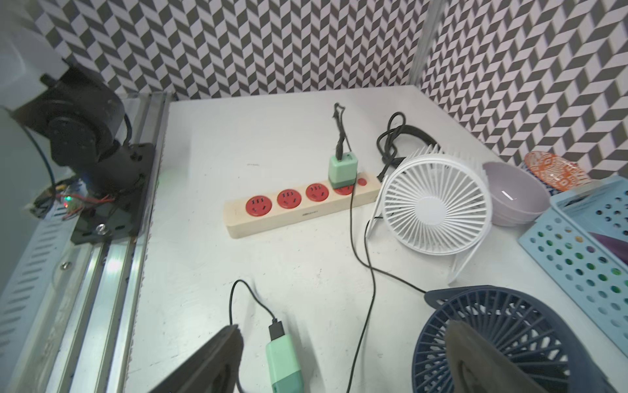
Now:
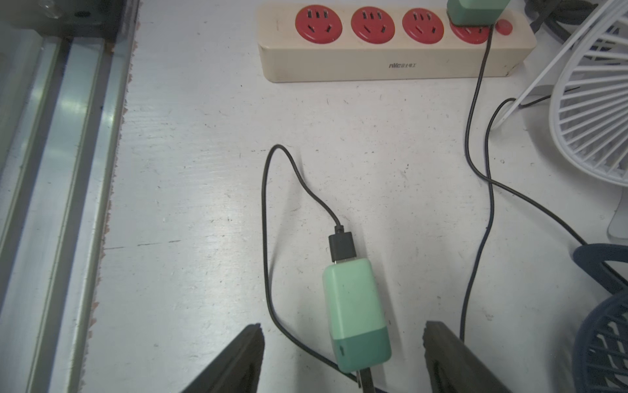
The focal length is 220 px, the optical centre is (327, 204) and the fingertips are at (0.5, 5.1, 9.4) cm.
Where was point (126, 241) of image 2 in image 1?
[143, 364]
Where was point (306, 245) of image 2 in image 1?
[260, 337]
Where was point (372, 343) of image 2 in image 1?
[293, 383]
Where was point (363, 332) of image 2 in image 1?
[286, 375]
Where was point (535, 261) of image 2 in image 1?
[405, 310]
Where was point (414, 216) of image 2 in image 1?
[327, 300]
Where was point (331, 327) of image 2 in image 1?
[270, 379]
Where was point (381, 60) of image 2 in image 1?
[297, 214]
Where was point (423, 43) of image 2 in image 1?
[318, 201]
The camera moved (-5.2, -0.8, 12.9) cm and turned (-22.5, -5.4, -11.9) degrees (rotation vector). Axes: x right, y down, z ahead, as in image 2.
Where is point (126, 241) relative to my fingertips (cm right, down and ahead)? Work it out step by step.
Match in image 1: (143, 364)
Lens distortion: small
With the camera's turn undone = (143, 364) rotated by (22.5, 5.4, 11.9) degrees = (183, 222)
Disparity in x = 183 - 126 = 57 px
Pixels from centre = 183 - 327 = -144 px
Depth = (focal length · move right - pixels from centre · move ahead) / disparity = (220 · (-5.2) - (-144) · 12.9) / 57 = (-1144 - (-1857.6)) / 57 = 713.6 / 57 = 12.5 cm
Right of the camera ≈ -11.6 cm
Down from the camera ≈ 2.0 cm
From the fingertips = (right, down, depth) - fingertips = (-11.6, 2.0, 12.5) - (0.5, 5.1, 9.4) = (-12.1, -3.1, 3.1) cm
Between the fingers? no
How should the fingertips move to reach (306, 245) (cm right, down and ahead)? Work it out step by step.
Match in image 1: (260, 337)
Lens distortion: small
With the camera's turn undone = (260, 337) rotated by (22.5, 5.4, 11.9) degrees = (275, 225)
Disparity in x = 275 - 306 = -31 px
Pixels from centre = 275 - 327 = -52 px
Depth = (focal length · move right - pixels from centre · move ahead) / disparity = (220 · (-5.2) - (-52) · 12.9) / (-31) = (-1144 - (-670.8)) / (-31) = -473.2 / (-31) = 15.3 cm
Right of the camera ≈ -1.5 cm
Down from the camera ≈ 2.6 cm
From the fingertips = (right, down, depth) - fingertips = (-1.5, 2.6, 15.3) - (0.5, 5.1, 9.4) = (-2.0, -2.5, 5.9) cm
Between the fingers? no
